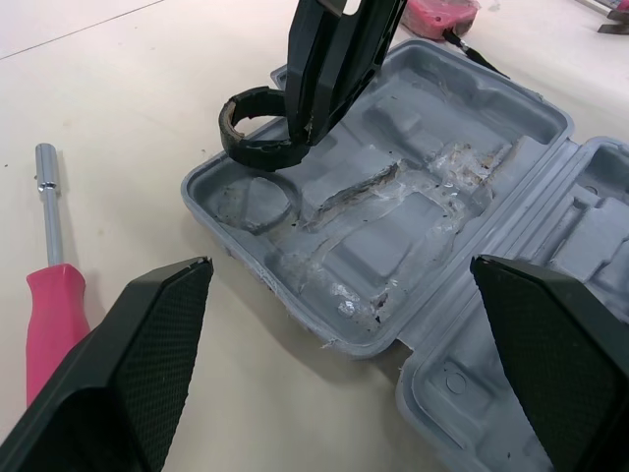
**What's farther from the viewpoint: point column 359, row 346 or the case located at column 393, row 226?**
That would be the case located at column 393, row 226.

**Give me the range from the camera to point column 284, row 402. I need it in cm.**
16.7 centimetres.

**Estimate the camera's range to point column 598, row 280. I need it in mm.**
Its depth is about 192 millimetres.

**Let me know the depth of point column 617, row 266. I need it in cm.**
It's roughly 19.6 centimetres from the lens.

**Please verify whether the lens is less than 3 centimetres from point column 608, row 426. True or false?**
False.

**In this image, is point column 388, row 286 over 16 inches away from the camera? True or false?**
False.

